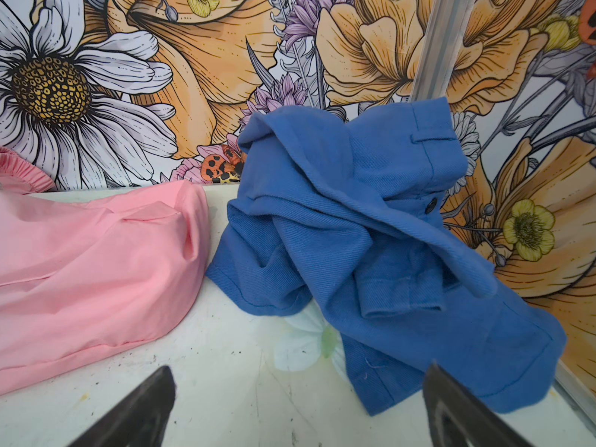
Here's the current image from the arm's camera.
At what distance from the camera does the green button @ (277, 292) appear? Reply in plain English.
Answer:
I can't tell, because I don't see any green button.
the depth at pixel (560, 412)? Reply in plain English.
Answer:
Estimated at 0.18 metres.
Pixel (79, 94) and pixel (315, 168): which one is nearer to the camera? Reply in plain English.
Answer:
Pixel (315, 168), by the look of it.
What is the distance between the camera and the dark button @ (430, 206)? Reply in plain English.
Answer:
0.30 metres, roughly.
